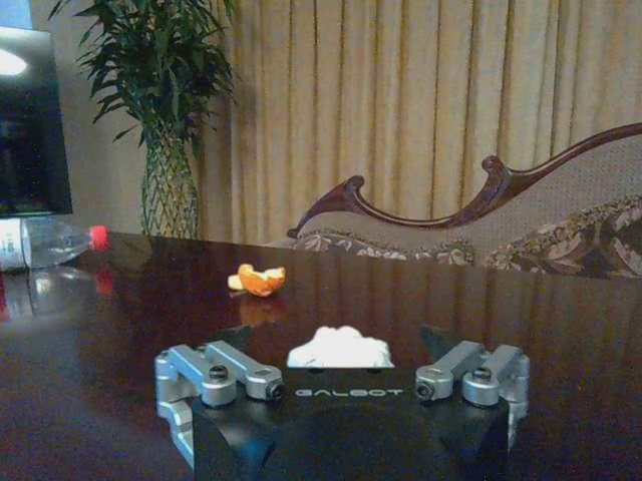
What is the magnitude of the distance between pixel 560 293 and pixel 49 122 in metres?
2.442

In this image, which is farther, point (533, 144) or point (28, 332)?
point (533, 144)

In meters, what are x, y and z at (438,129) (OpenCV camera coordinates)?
(0.634, -0.591, 2.036)

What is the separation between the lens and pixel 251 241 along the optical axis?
264.6cm

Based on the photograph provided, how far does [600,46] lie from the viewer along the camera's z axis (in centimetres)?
171.3

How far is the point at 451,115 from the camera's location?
1.989m

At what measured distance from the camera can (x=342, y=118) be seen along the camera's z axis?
2271 millimetres

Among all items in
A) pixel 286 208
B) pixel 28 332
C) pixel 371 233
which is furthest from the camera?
pixel 286 208

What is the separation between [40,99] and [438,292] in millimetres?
2396

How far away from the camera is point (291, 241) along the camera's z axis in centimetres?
181.0

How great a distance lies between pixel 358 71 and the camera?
7.104ft

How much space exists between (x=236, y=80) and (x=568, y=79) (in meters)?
1.840

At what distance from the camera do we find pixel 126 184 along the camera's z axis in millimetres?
2747

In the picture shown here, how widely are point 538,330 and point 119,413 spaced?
28.9cm

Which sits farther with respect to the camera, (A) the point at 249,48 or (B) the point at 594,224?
(A) the point at 249,48

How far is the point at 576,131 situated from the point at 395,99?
869mm

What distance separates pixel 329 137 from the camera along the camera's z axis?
91.47 inches

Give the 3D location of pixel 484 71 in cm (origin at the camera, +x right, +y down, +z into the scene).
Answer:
(80.4, -82.7, 187.6)

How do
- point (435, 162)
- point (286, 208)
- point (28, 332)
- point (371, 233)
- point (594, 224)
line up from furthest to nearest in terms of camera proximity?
point (286, 208) > point (435, 162) > point (371, 233) > point (594, 224) > point (28, 332)

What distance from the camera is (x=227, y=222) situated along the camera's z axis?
2702 millimetres

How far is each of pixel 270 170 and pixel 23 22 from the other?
157.0 centimetres

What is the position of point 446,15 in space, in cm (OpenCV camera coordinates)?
(64.3, -113.0, 192.9)

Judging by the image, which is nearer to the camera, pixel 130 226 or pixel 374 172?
pixel 374 172
